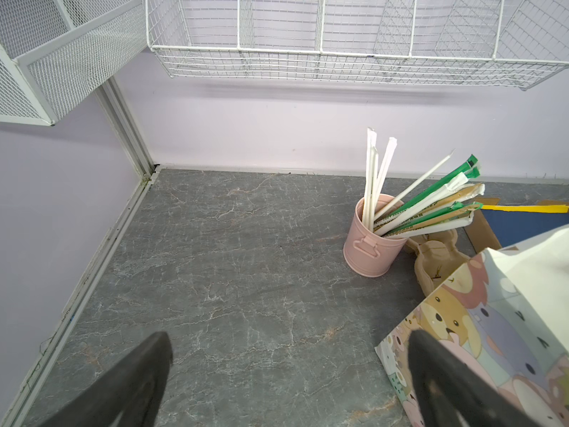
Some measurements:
Question: How far ahead of the fingertips, in the direction they point, is the bag at (515, 324)?
Answer: 5.0 cm

Question: The bag at (515, 324), left or right of the fingertips, and how much?
Answer: Right: 15.9 cm

